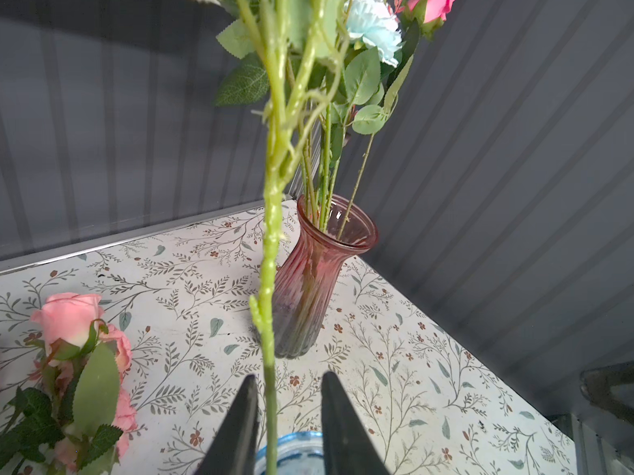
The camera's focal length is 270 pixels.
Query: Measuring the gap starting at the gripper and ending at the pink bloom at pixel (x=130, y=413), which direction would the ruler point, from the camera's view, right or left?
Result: Left.
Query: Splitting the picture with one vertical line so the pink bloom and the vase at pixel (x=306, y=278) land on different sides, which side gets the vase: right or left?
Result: Right.
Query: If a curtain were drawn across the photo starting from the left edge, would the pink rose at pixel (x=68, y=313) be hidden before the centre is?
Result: Yes.
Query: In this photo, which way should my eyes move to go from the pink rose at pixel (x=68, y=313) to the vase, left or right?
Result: Right.
